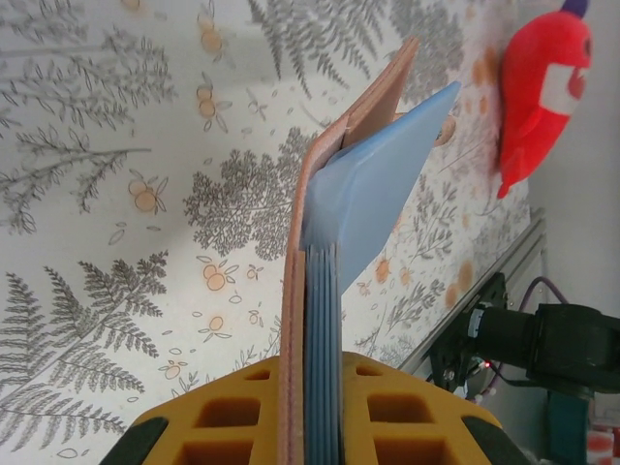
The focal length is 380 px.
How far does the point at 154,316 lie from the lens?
0.193 m

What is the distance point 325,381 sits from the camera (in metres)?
0.064

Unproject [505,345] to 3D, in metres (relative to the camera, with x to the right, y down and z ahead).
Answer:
(0.218, 0.123, 0.414)

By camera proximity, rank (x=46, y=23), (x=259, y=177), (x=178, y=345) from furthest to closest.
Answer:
(x=259, y=177) > (x=178, y=345) > (x=46, y=23)

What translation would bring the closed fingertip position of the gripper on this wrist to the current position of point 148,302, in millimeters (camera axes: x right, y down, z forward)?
(-81, 0, 97)

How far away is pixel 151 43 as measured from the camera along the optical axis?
0.185m

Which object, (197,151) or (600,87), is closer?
(197,151)

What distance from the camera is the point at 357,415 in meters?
0.064

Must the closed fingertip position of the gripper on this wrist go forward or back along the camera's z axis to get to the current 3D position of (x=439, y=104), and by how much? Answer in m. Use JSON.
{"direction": "forward", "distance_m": 0.018}

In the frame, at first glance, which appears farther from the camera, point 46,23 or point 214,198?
point 214,198

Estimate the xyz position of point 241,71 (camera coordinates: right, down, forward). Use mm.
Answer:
(-38, -94, 222)

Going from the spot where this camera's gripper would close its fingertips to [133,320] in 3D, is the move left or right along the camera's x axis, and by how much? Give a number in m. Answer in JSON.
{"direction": "left", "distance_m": 0.087}

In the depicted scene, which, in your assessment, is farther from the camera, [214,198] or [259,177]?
[259,177]

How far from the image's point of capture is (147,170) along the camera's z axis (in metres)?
0.187

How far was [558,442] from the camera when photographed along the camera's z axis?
2.298 feet

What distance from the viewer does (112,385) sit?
18.0 centimetres

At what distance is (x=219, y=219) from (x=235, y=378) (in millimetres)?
147

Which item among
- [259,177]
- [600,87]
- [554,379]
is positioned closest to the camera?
[259,177]

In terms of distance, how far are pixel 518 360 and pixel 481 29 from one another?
385mm

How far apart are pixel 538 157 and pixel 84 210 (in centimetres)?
49.9

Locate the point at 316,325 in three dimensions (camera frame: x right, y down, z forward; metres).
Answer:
(0.002, 0.017, 0.069)

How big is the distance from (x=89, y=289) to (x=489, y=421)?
0.555 feet

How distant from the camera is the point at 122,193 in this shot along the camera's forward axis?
18.0 centimetres

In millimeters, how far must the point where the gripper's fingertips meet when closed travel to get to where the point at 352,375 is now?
18

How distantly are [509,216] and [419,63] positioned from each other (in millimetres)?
300

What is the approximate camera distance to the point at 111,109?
0.572ft

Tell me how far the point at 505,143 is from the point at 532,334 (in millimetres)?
239
